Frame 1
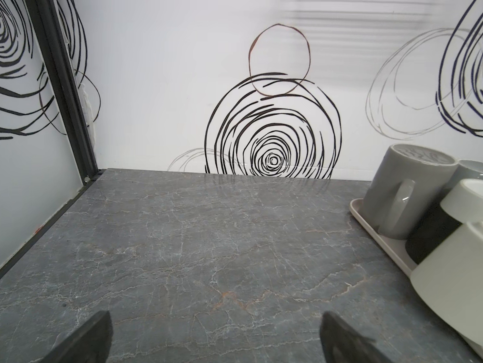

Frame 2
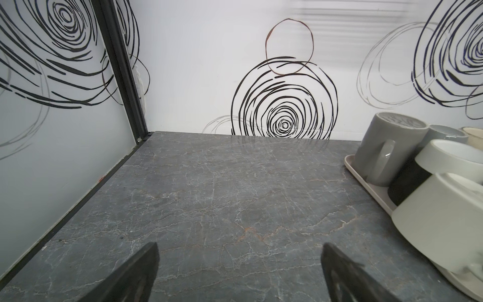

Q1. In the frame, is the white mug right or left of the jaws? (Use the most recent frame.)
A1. right

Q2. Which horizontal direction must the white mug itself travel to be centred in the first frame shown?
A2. left

